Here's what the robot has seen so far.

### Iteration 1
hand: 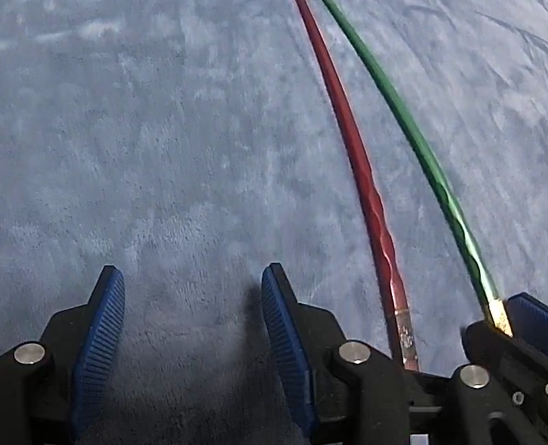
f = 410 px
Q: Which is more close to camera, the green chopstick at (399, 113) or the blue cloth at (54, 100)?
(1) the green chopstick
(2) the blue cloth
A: 2

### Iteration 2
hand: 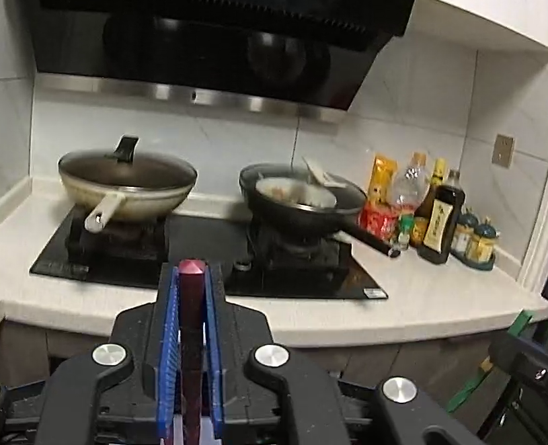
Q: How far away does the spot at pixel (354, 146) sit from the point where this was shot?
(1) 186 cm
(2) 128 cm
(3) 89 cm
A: 2
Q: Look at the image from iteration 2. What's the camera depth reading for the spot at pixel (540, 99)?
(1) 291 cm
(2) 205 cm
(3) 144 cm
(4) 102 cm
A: 4

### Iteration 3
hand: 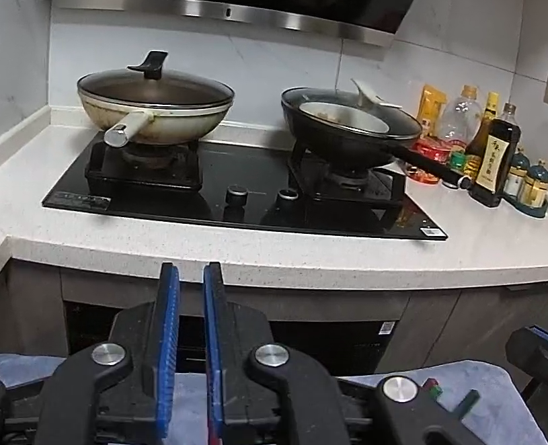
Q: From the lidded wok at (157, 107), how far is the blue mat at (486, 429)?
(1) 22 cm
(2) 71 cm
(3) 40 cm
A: 2
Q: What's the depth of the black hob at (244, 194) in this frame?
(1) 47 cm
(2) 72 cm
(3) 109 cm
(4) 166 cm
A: 2

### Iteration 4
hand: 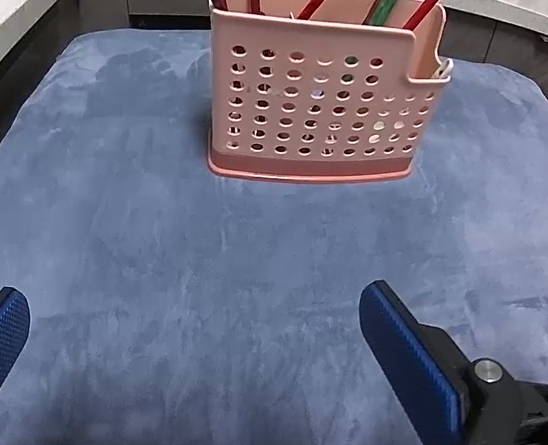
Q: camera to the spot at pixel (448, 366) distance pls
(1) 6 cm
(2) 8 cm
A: 2
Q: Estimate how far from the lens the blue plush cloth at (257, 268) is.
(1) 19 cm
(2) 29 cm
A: 2
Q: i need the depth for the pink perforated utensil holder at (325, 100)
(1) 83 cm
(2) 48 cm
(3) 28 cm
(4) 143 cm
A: 3

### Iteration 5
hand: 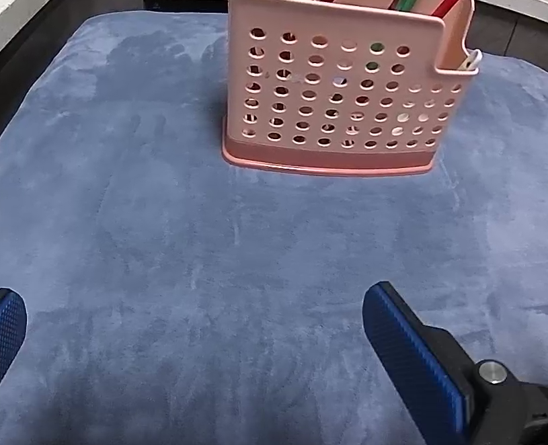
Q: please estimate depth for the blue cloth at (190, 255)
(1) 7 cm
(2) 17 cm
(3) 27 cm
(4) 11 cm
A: 3
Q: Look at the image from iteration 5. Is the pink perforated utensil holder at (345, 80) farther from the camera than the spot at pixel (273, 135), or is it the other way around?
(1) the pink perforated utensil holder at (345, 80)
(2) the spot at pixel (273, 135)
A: 2
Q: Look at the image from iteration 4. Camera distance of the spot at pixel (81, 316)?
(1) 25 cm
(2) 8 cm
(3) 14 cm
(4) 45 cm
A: 1
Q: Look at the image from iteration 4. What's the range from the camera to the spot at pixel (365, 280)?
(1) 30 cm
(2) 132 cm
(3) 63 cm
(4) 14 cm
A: 1
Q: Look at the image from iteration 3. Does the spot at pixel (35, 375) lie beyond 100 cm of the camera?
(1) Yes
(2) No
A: 2
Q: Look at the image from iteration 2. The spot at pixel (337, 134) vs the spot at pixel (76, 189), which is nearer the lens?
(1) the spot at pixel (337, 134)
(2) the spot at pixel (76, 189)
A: 2
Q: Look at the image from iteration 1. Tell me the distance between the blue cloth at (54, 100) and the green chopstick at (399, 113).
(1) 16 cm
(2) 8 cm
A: 1
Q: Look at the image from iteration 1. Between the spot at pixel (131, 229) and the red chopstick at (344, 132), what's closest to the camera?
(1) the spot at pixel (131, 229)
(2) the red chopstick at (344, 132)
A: 1
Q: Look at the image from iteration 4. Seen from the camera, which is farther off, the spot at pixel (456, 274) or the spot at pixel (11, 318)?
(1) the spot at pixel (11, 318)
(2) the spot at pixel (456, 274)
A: 2
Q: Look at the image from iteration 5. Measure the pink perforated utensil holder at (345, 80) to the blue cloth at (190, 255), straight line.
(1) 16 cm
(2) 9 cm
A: 1
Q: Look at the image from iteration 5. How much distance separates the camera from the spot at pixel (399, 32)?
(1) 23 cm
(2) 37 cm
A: 1
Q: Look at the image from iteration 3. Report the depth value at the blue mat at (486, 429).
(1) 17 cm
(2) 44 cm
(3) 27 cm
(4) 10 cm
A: 2
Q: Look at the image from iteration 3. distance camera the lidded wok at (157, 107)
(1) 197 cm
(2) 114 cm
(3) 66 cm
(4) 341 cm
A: 3
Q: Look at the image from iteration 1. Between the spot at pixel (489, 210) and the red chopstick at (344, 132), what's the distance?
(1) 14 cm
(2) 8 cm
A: 2
